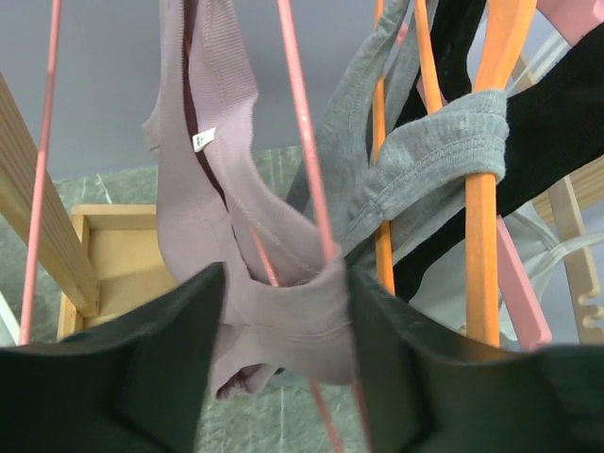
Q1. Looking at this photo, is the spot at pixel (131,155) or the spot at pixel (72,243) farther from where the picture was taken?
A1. The spot at pixel (131,155) is the farther one.

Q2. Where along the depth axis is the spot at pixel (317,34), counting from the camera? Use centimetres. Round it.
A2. Roughly 50 centimetres from the viewpoint.

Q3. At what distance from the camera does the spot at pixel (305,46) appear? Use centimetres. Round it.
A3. Roughly 51 centimetres from the viewpoint.

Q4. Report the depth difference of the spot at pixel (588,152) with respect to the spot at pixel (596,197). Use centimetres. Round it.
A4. Depth difference is -21 centimetres.

